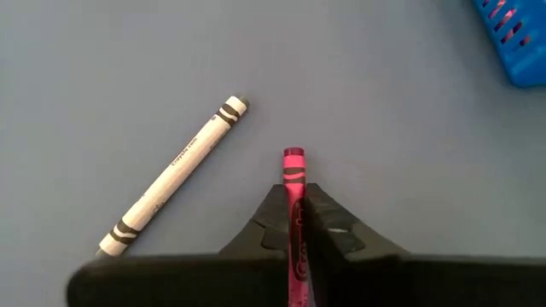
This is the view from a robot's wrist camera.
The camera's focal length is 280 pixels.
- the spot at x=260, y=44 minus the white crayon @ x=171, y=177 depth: 27 millimeters.
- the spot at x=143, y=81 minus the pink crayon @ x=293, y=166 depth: 26 millimeters.
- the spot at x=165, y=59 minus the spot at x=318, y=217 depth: 56 millimeters.
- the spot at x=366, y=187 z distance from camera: 114 millimeters.
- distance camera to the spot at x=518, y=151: 116 millimeters.
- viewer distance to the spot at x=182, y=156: 110 millimeters.
